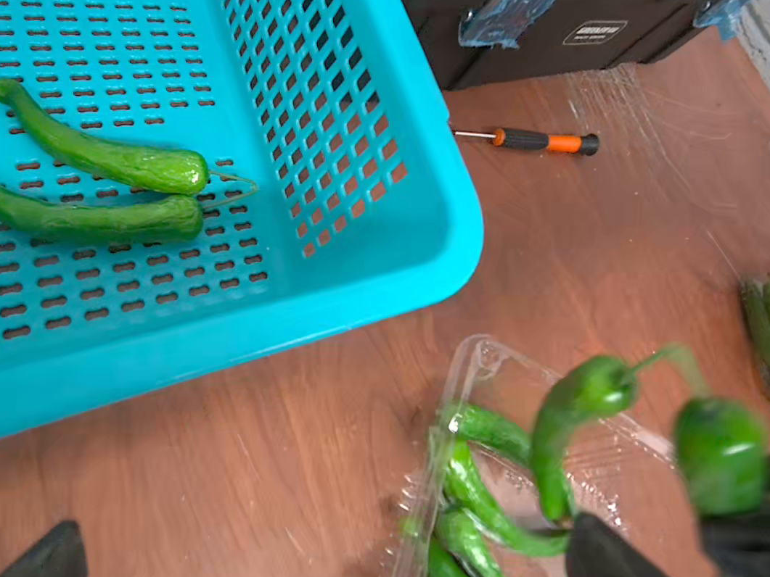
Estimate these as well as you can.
Which side of the frame should the arm head for if it wants to touch the container seen at (x=620, y=465): left or right?
Answer:
Right
Does hugging the left side of the frame give less or more clearance from the container seen at (x=620, y=465) than hugging the right side?
Answer:
More
